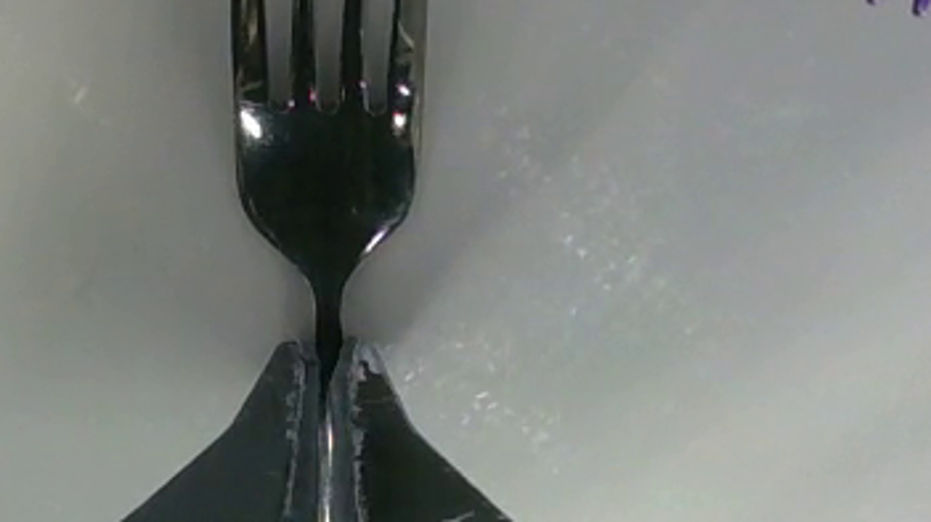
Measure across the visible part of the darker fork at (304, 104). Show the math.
Actual size ~ 2.2 cm
Edges: (237, 104), (420, 104)
Size in pixels = 420 - 237 = 183 px
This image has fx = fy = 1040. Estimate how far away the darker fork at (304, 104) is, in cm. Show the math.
Distance = focal length * actual size / size in pixels = 1040 * 2.2 / 183 = 12.5 cm
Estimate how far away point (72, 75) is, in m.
0.13
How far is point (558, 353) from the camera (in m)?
0.15
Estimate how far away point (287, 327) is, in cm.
14.7
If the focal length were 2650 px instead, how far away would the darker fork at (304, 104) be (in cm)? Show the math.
Distance = focal length * actual size / size in pixels = 2650 * 2.2 / 183 = 31.9 cm
